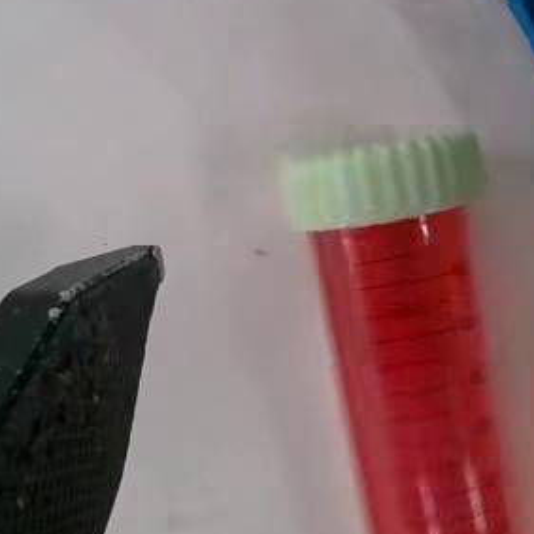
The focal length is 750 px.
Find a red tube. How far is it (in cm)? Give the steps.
Position in the image: (397, 280)
Opposite edges: (359, 459), (495, 437)
Size in pixels = sqrt((495 - 359)^2 + (459 - 437)^2) = 138 px
Actual size: about 2.5 cm
Distance = focal length * actual size / size in pixels = 750 * 2.5 / 138 = 13.6 cm
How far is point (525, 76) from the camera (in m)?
0.146
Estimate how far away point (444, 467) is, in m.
0.130
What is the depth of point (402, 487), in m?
0.131
